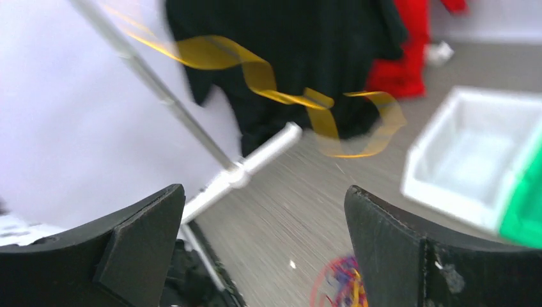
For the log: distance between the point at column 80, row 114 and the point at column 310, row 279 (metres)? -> 0.557 m.
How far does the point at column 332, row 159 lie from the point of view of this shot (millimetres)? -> 570 mm.
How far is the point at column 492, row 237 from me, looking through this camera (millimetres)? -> 353 mm.
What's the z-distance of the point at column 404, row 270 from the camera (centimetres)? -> 8.4 cm.
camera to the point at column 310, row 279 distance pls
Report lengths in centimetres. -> 43.4 cm.
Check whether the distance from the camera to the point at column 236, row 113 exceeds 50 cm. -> Yes.
